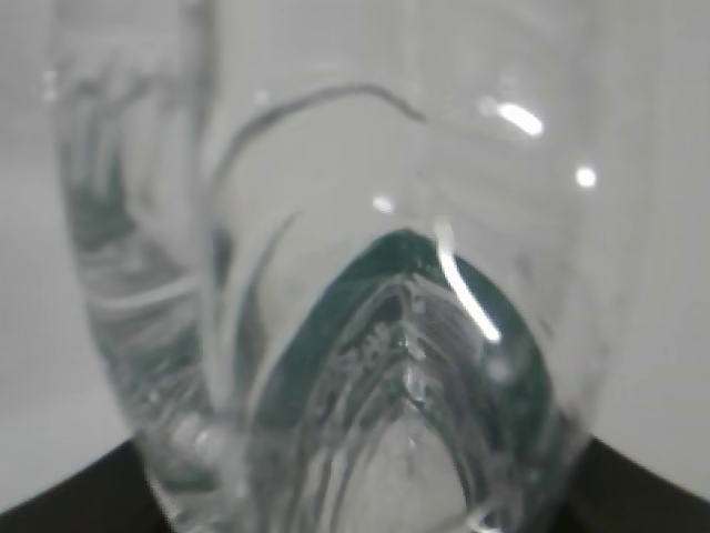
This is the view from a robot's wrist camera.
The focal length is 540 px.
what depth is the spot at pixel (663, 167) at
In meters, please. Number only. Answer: 0.370
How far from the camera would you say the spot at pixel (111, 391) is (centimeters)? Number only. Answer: 27.3
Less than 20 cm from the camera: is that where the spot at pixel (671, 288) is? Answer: No
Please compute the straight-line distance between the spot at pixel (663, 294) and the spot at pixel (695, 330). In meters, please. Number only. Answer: 0.028
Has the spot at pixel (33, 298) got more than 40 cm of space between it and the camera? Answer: No
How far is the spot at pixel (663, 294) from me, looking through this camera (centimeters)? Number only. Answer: 35.5
